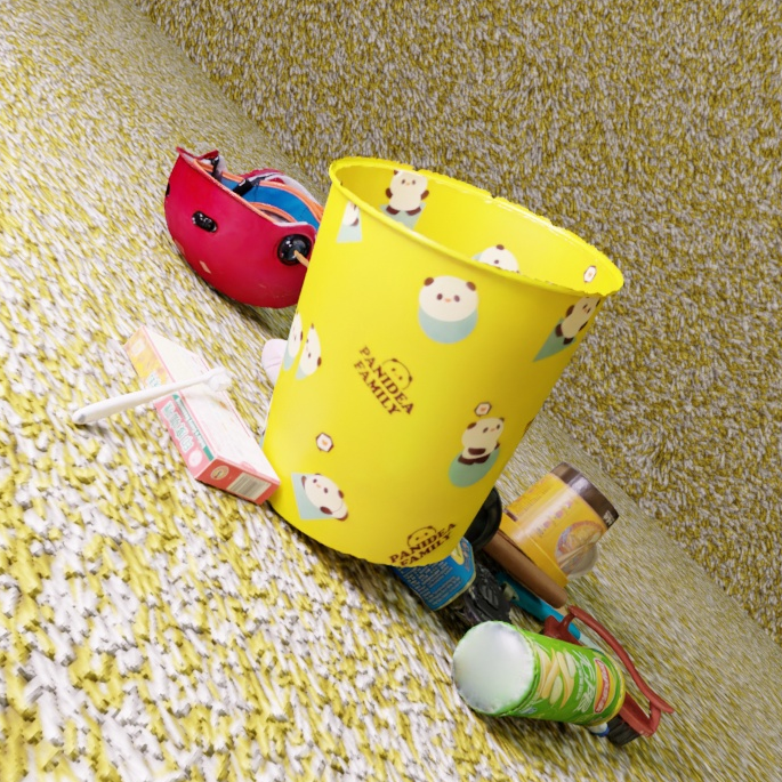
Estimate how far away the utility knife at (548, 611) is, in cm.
117.8
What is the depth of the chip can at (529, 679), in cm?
87.5
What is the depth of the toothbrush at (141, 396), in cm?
73.9
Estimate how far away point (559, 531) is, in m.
1.189
